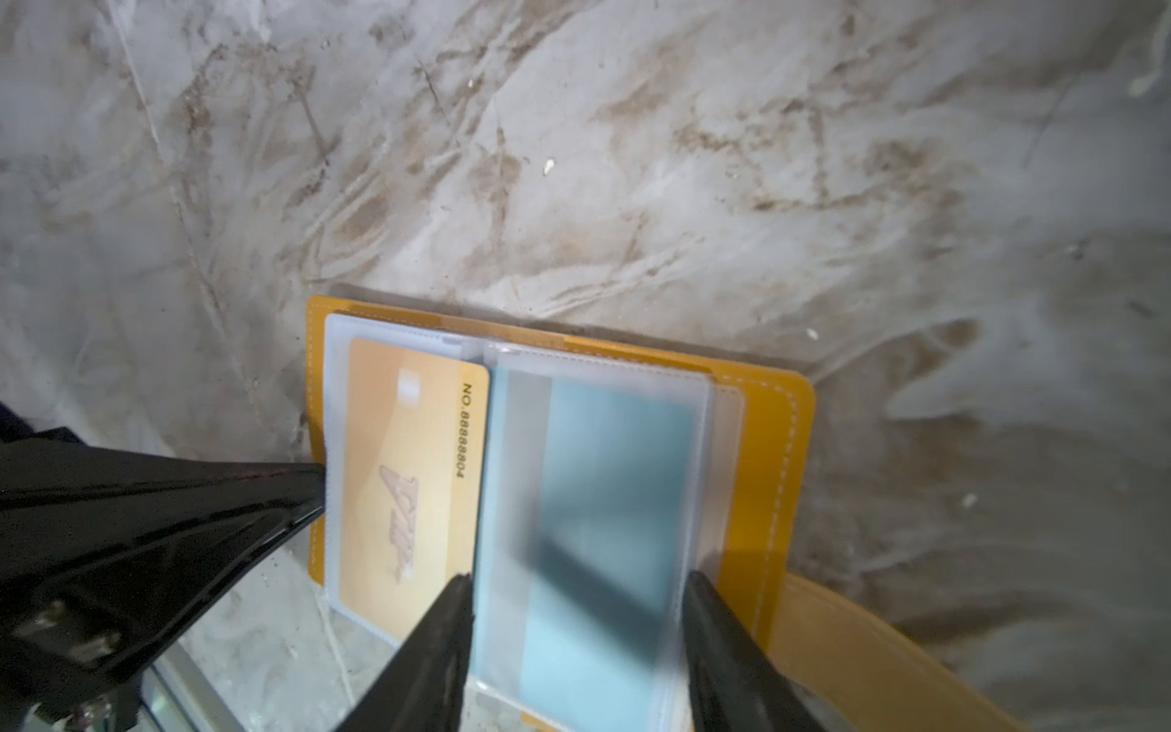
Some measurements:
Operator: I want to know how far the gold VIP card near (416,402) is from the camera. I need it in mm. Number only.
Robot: 119
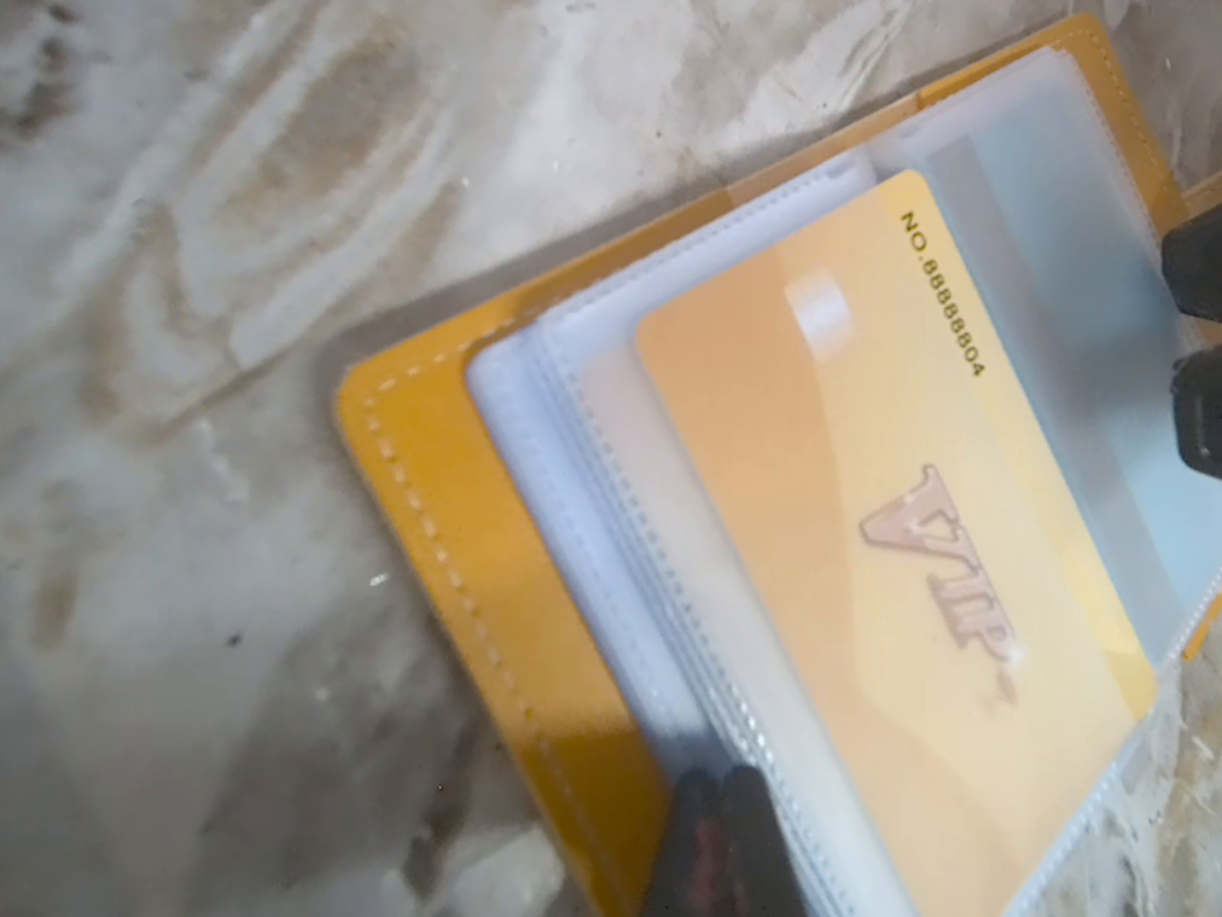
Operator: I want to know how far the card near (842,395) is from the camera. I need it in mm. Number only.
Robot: 109
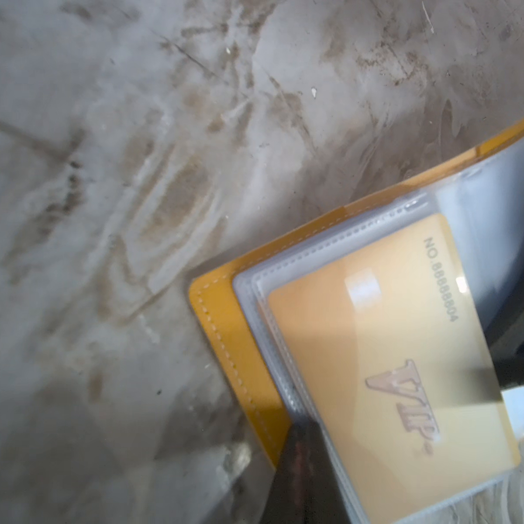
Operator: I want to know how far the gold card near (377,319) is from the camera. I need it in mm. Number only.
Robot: 85
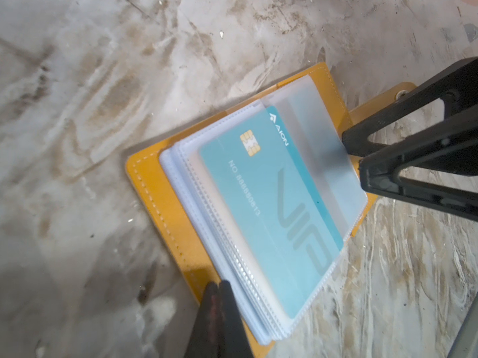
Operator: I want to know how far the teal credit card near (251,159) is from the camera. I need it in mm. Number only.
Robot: 109
